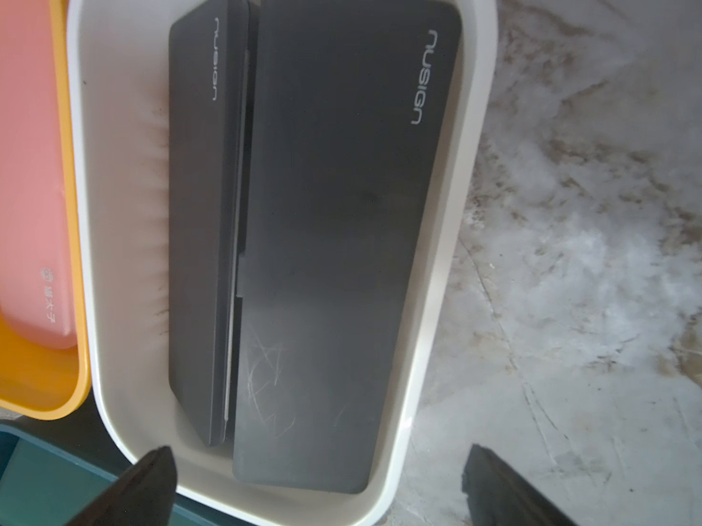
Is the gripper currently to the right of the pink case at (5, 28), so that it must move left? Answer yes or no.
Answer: Yes
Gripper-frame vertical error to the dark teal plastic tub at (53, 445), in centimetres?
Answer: Down by 8.0 cm
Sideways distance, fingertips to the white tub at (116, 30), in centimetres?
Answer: Left by 9.1 cm
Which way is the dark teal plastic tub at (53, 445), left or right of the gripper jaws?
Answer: Left
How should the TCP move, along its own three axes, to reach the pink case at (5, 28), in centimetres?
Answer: Left by 18.4 cm, up by 12.8 cm, forward by 16.2 cm
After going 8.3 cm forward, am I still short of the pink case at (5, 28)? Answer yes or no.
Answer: Yes
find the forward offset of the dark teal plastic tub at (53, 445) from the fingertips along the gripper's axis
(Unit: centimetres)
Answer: 6.9 cm
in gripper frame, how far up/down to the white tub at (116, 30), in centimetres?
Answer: Up by 11.8 cm
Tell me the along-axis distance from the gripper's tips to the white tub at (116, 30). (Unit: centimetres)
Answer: 10.7 cm
